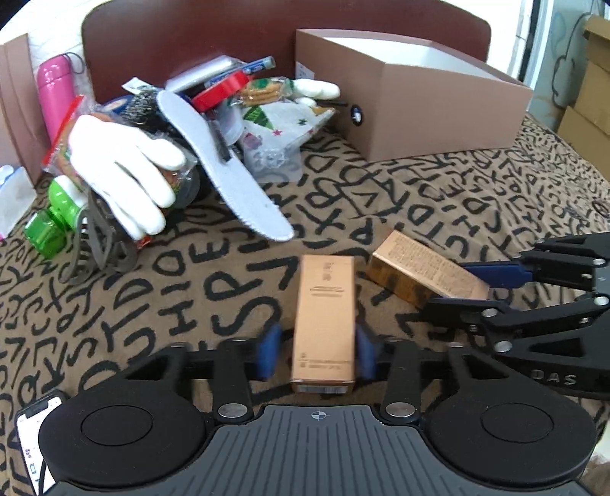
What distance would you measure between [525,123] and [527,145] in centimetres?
17.8

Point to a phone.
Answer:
(34, 431)

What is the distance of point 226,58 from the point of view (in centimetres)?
31.6

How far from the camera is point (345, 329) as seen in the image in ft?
0.477

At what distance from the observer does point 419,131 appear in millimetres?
295

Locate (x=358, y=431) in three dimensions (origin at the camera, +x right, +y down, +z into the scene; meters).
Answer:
(0.009, 0.036, 0.052)

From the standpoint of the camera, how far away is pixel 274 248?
211mm

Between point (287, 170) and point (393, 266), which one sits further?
point (287, 170)

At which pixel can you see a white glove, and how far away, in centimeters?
(126,168), 16.9 centimeters

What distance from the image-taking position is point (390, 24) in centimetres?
40.0

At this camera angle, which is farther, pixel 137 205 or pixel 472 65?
pixel 472 65

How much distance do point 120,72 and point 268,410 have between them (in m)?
0.513

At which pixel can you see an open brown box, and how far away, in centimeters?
(439, 115), 28.1 centimeters

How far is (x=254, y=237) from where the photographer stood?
21.8 cm

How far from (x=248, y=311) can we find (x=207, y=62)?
378 mm

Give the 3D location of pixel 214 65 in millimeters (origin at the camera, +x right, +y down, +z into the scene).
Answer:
(-143, -272, 313)

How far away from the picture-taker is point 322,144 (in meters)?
0.325

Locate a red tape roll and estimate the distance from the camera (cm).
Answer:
(225, 86), 27.1 cm

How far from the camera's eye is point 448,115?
0.938 feet

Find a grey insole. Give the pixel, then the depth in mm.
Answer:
(229, 179), 204 mm

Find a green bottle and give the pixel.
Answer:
[50, 218]

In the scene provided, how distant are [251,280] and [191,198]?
0.104 m

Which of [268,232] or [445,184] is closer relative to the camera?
[268,232]
